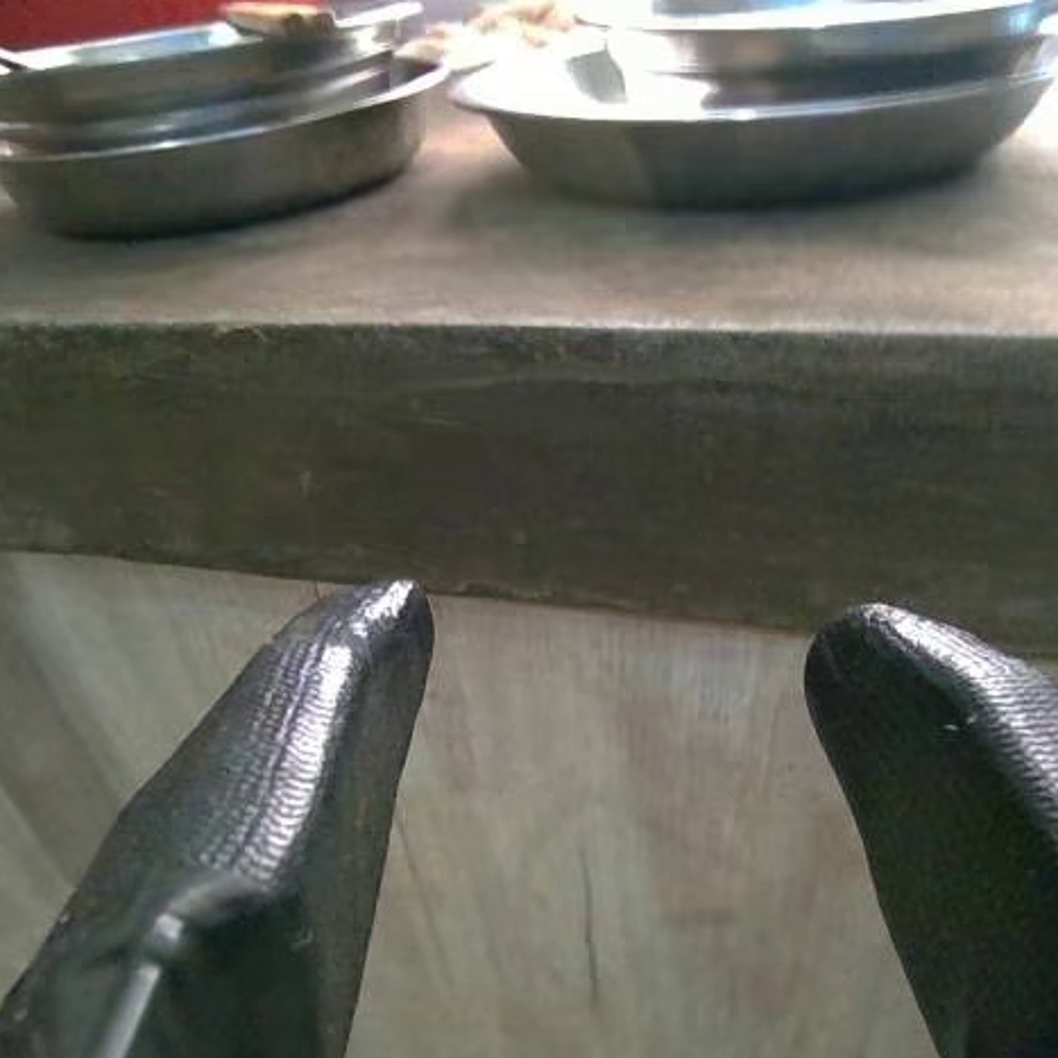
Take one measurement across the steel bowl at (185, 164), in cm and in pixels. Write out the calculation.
True size ≈ 13.7 cm
Edge pixels: (10, 193), (423, 125)
Apparent size = √((423 - 10)² + (193 - 125)²) = 419 px
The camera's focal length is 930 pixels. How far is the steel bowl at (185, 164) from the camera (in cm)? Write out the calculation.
Depth = focal length × true size / apparent size = 930 × 13.7 / 419 = 30.4 cm
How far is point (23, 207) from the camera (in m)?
0.30
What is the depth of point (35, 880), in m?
0.42
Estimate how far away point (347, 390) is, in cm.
22.1
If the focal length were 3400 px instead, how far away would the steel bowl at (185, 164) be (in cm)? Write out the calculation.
Depth = focal length × true size / apparent size = 3400 × 13.7 / 419 = 111.2 cm
